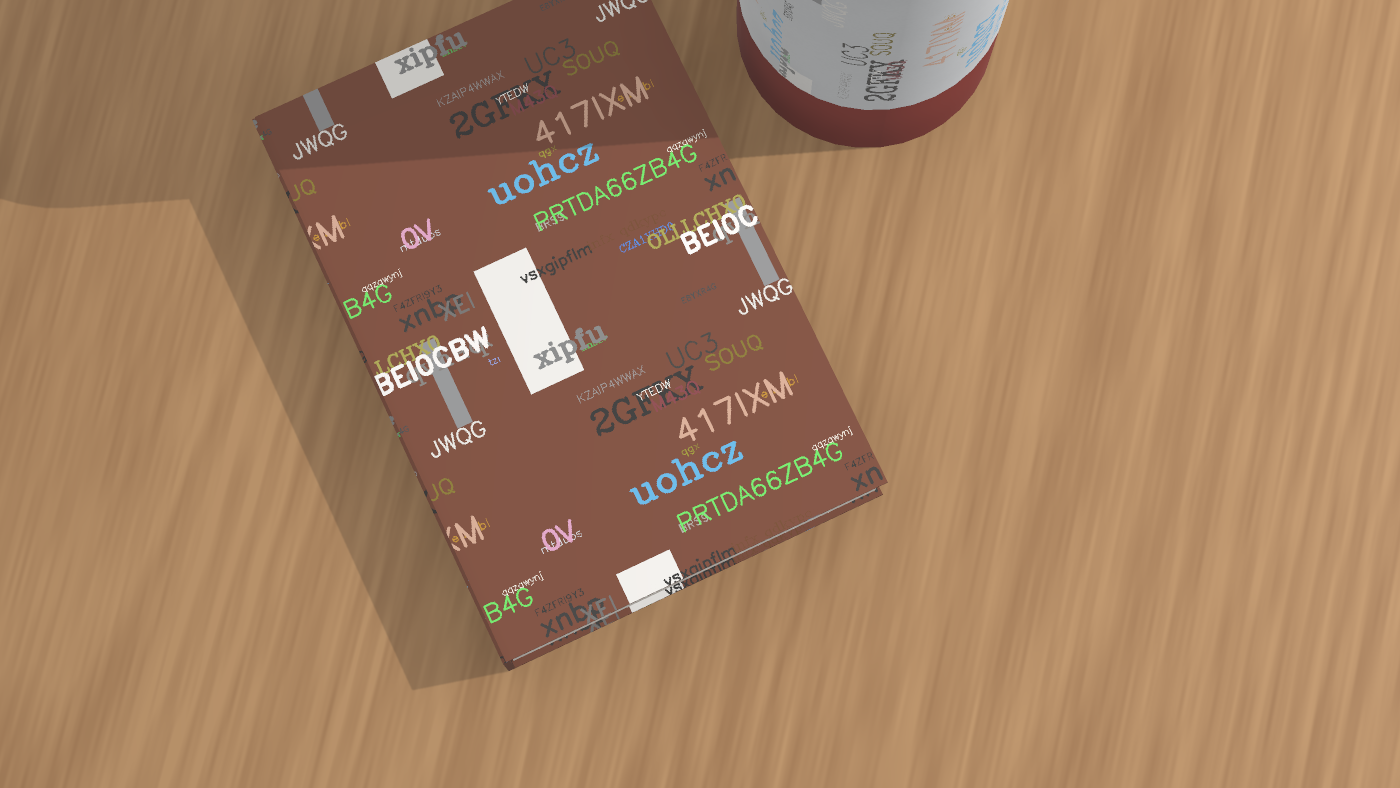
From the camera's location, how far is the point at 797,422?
798 mm

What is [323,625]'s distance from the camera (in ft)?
2.665

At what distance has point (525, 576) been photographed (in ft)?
2.592

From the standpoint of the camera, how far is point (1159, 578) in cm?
81.4

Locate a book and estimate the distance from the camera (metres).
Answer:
(569, 313), 0.803 metres

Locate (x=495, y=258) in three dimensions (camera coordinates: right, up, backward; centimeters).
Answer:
(-5.7, 3.8, -80.6)

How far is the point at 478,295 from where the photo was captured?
2.639 feet

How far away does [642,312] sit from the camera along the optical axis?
2.636ft

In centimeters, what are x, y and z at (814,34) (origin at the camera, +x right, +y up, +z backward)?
(3.0, 9.3, -74.6)

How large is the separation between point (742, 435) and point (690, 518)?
0.027 m

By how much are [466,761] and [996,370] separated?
18.7 centimetres

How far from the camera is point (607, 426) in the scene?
0.798 meters

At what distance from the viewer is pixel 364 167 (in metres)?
0.811

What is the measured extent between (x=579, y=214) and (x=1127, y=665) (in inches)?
7.87
